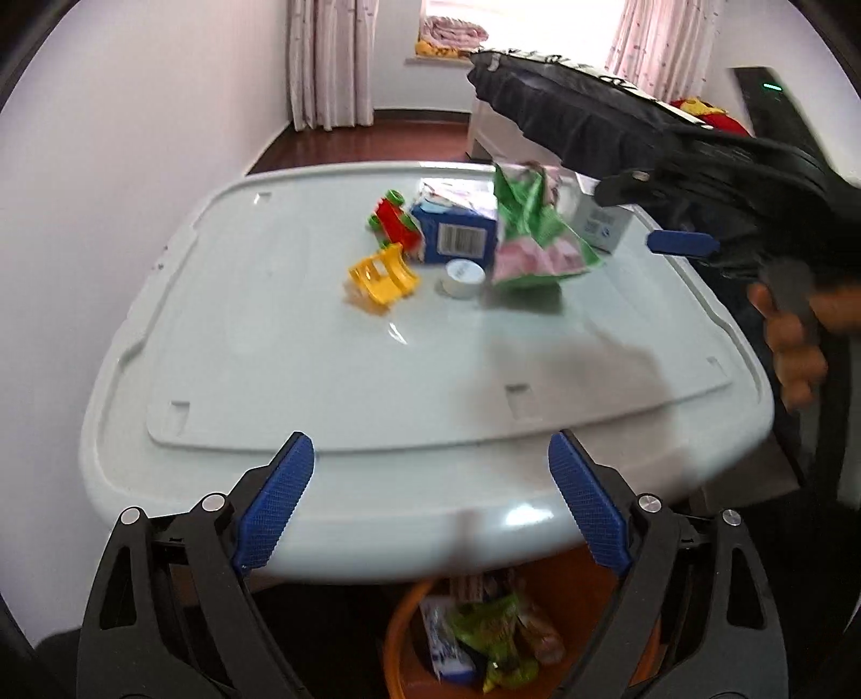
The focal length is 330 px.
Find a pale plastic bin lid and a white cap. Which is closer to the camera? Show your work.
Pale plastic bin lid: at (431, 406), depth ≈ 19.6 cm
White cap: at (464, 277), depth ≈ 24.8 cm
Compare the depths: 19.6 < 24.8
Answer: pale plastic bin lid
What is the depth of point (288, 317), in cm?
22.9
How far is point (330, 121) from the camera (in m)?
1.501
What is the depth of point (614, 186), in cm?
14.7
